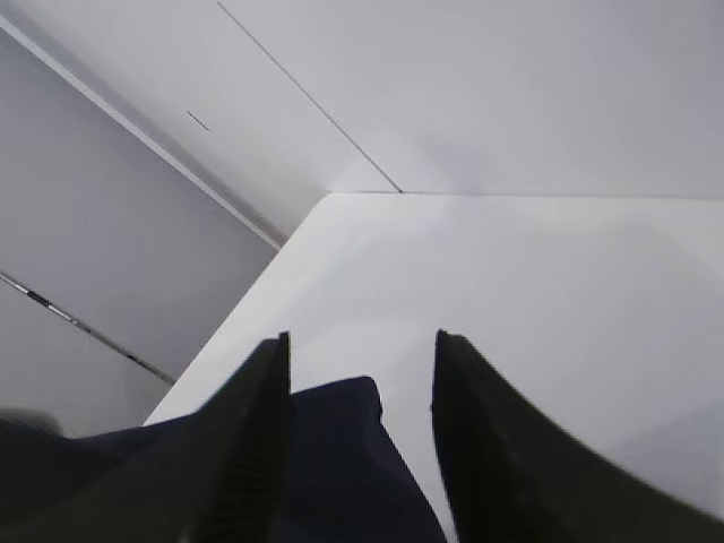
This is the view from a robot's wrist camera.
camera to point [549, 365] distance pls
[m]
0.335
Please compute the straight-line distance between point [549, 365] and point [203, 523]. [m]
0.307
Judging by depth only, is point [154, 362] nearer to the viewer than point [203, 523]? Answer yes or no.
no
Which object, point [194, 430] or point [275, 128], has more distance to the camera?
point [275, 128]
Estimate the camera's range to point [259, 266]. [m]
1.276
